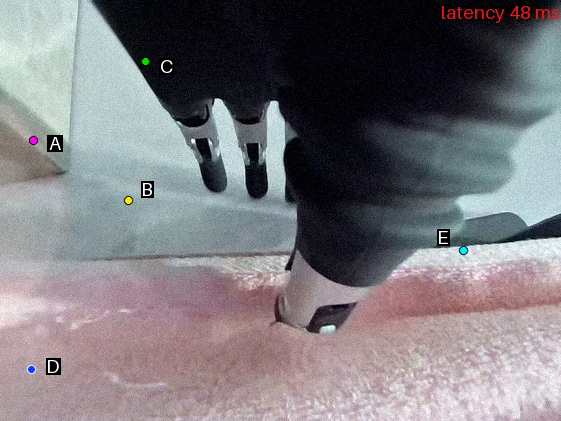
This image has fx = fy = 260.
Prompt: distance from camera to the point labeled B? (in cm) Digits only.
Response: 15.1

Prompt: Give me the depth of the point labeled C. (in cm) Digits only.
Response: 8.2

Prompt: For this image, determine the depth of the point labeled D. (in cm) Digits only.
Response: 11.8

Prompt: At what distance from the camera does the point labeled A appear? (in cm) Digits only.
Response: 13.5

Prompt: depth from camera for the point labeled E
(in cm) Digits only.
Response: 12.0

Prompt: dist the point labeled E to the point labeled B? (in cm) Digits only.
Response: 17.4

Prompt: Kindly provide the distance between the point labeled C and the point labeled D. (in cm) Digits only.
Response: 14.0

